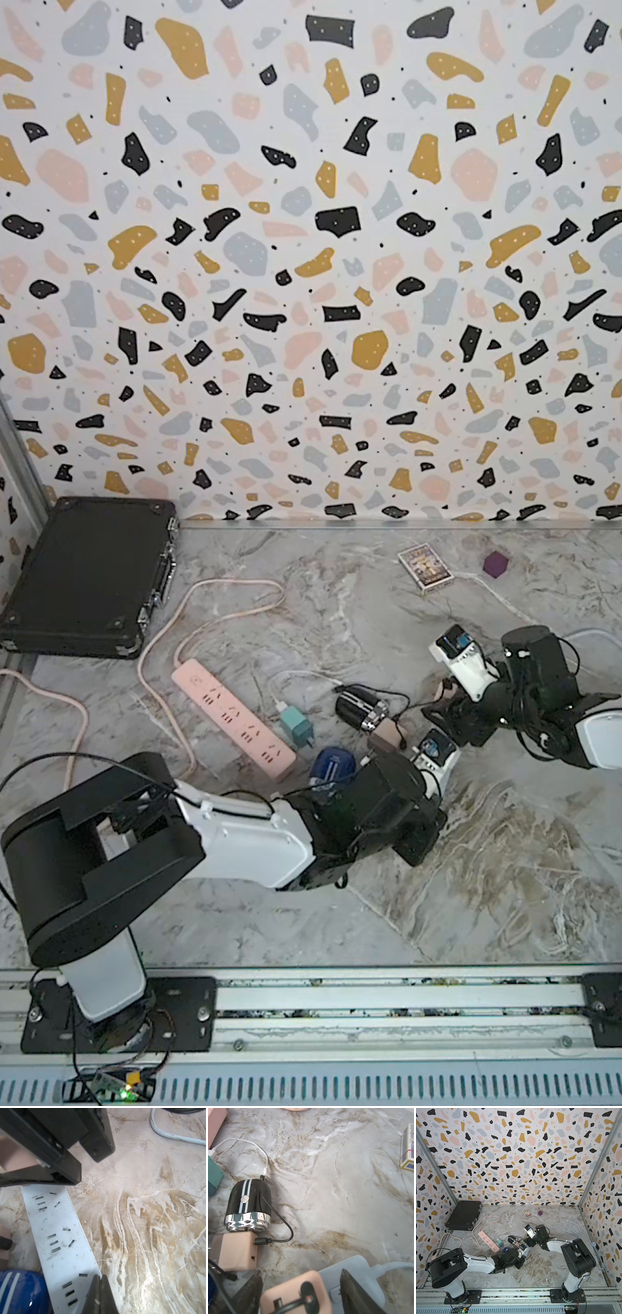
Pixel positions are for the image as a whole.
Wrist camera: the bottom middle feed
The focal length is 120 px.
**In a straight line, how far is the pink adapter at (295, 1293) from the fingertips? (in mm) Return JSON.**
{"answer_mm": 19}

